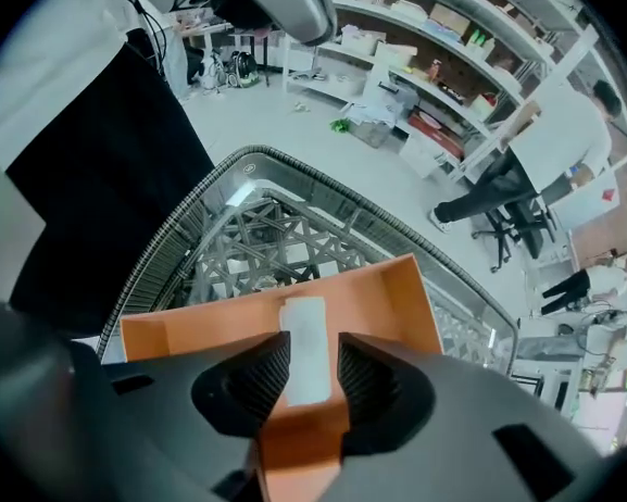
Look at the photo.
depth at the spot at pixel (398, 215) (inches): 41.8
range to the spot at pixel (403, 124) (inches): 46.0
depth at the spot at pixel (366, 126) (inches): 43.6
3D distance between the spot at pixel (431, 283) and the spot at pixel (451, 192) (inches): 63.2
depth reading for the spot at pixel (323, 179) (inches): 8.0
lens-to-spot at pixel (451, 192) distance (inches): 47.8
